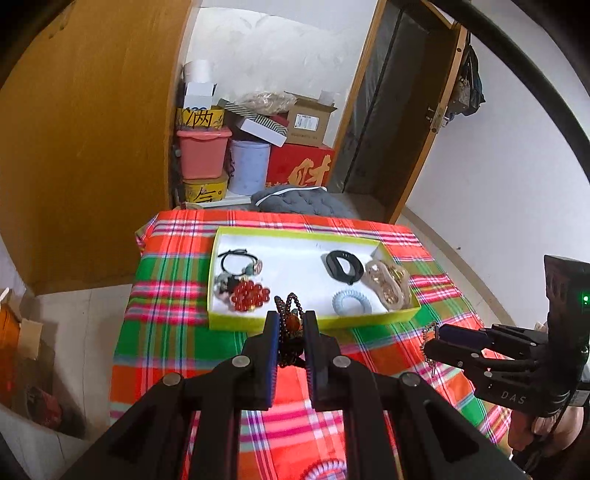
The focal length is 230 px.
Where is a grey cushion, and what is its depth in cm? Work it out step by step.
Position in the image: (308, 200)
Endpoints: (251, 196), (343, 203)
Size in pixels = sqrt((343 - 251)^2 + (203 - 196)^2) = 92 px
Real size: about 42.1 cm
Depth = focal length * real size / size in pixels = 230 * 42.1 / 92 = 105.2 cm
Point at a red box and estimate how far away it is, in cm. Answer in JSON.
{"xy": [302, 165], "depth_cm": 115.0}
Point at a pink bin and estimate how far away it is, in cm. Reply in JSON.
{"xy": [201, 147], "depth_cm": 74.7}
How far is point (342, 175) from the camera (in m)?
1.844
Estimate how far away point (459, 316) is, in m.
0.328
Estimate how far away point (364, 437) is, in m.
0.044
